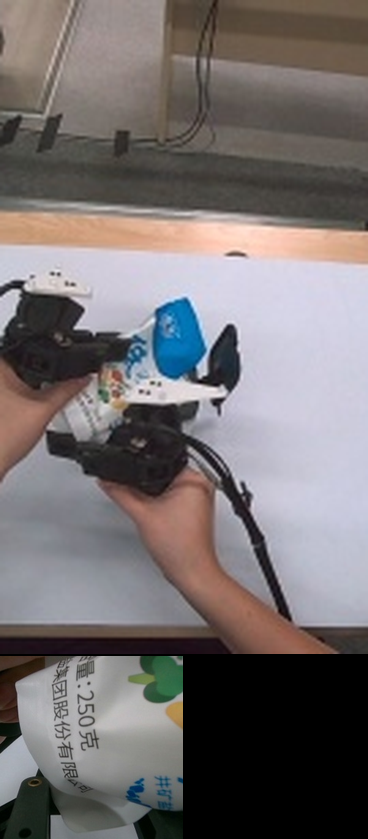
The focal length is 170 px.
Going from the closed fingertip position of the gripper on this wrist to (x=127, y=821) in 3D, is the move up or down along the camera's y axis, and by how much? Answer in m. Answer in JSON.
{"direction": "down", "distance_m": 0.024}

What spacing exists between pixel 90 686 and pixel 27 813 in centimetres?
4.9

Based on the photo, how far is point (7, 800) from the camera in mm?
258

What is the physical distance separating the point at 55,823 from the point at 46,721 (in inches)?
6.66

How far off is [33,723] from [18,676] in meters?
0.045

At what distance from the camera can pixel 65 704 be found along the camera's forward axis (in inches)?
2.07

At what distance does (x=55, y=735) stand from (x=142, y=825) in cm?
4.9

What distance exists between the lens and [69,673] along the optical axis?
0.170 feet

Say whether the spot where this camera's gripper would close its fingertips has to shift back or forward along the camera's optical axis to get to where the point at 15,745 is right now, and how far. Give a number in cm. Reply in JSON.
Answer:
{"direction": "forward", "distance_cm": 26.8}

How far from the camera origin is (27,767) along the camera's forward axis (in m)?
0.296

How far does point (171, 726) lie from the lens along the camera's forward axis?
4.3cm

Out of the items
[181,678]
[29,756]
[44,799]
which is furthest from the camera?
[29,756]

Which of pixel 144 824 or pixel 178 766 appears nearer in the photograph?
pixel 178 766

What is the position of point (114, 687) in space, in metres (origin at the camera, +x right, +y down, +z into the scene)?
(0.006, -0.017, 0.048)

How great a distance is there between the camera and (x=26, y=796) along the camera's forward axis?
0.219 ft

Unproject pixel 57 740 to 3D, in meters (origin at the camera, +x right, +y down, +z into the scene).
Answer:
(-0.012, -0.002, 0.056)

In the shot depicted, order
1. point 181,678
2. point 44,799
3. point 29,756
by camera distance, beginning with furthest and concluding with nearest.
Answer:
point 29,756 → point 44,799 → point 181,678

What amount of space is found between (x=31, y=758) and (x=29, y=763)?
11mm

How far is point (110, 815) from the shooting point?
7.1cm

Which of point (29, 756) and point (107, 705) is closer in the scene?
point (107, 705)

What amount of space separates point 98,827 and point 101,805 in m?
0.011

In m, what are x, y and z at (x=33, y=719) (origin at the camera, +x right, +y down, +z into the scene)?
(-0.022, -0.010, 0.059)

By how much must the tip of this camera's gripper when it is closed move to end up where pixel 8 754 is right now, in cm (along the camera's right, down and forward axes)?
(-19.1, 1.1, 25.6)

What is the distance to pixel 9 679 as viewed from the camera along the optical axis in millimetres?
86

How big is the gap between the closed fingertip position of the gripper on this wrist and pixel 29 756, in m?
0.239

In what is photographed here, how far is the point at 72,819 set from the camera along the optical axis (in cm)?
7.6

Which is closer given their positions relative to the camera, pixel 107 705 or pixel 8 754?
pixel 107 705
